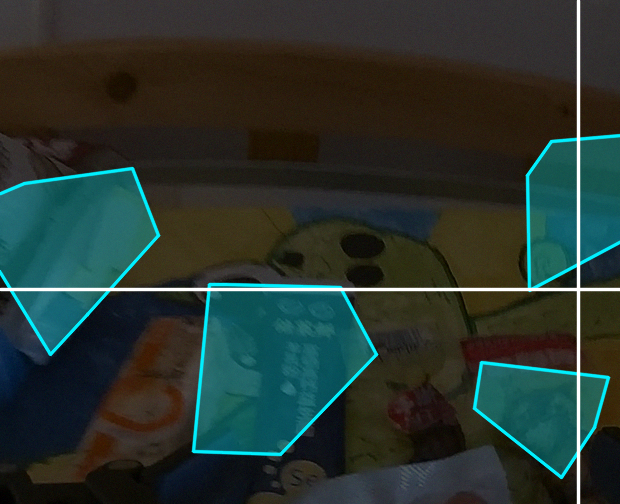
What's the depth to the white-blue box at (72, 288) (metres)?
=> Depth: 0.267 m.
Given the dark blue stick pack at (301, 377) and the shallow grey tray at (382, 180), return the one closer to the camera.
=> The dark blue stick pack, I think.
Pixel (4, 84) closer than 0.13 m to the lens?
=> no
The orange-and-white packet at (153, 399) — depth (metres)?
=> Approximately 0.185 m.
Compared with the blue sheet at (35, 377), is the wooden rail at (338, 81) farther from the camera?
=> yes
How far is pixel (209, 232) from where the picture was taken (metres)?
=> About 0.318 m.
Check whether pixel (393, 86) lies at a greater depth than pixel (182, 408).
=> yes
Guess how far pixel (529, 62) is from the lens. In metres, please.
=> 0.378 m from the camera.
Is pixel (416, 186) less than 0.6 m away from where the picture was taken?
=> yes
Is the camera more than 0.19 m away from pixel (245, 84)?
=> yes
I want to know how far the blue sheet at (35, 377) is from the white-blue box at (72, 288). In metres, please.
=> About 0.057 m, straight-line.
